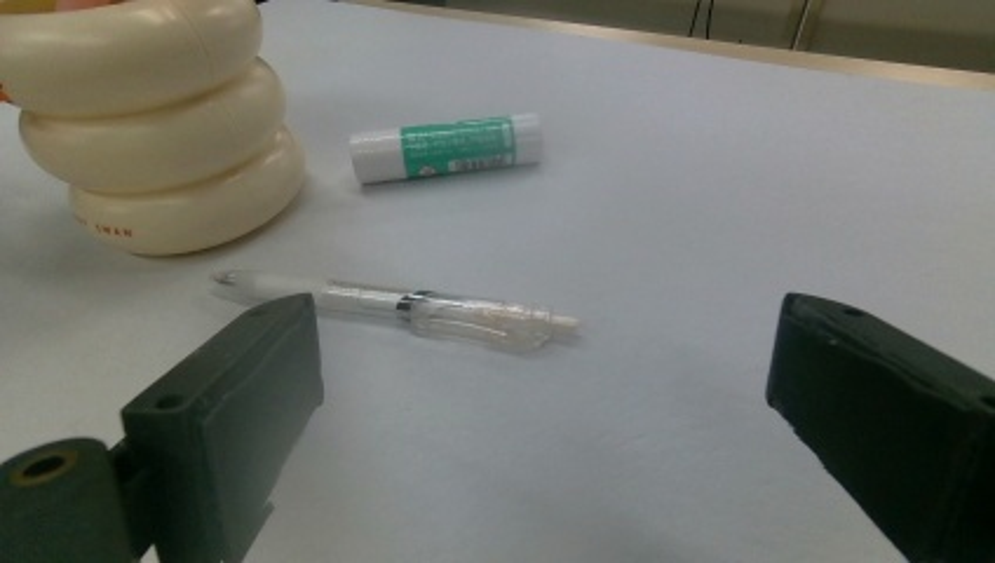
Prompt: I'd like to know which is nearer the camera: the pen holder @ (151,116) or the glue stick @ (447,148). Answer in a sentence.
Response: It's the pen holder.

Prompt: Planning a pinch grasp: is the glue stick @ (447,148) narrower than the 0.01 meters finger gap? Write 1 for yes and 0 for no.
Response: 0

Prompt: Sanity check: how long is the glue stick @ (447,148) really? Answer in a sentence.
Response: I'd guess 0.094 meters.

